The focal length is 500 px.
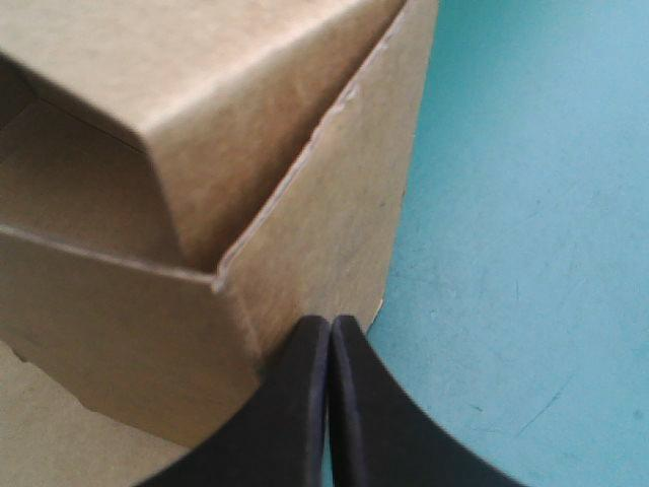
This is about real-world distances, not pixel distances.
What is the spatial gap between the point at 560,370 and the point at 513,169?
4.56 inches

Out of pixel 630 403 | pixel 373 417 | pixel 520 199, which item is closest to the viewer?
pixel 373 417

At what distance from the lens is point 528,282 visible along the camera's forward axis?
0.881 ft

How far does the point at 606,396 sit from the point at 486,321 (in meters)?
0.063

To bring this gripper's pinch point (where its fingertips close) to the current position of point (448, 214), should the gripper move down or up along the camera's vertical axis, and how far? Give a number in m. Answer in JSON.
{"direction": "up", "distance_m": 0.035}

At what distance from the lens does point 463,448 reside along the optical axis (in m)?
0.069

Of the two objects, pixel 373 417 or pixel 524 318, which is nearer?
pixel 373 417

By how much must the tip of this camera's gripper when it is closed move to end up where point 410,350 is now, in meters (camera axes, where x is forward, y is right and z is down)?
(0.134, 0.043, 0.034)

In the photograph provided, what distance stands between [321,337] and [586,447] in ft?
0.635

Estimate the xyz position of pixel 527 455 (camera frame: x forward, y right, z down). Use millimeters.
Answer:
(232, 94, 108)

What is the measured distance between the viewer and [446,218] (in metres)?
0.288

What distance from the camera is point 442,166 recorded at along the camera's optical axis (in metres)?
0.304

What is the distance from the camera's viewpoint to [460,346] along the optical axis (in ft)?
0.838

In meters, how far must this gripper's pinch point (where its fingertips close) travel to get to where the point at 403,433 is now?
0.051

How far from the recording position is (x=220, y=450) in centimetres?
6.7

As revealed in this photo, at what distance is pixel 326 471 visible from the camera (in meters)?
0.233

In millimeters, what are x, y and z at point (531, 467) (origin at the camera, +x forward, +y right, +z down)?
(230, 95, 112)

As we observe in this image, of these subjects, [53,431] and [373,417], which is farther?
[53,431]

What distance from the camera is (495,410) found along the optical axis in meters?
0.241

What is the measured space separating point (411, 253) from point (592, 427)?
4.65 inches

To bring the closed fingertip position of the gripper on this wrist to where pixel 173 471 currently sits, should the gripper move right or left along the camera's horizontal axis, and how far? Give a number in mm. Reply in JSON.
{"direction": "left", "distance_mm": 19}

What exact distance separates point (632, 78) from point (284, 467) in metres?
0.351

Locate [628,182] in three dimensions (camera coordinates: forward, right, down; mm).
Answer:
(291, 175, -22)

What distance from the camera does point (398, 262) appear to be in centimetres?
27.8

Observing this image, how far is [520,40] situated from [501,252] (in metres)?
0.158

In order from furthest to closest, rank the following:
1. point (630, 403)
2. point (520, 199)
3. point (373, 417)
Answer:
point (520, 199) > point (630, 403) > point (373, 417)

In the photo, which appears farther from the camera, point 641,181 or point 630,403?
point 641,181
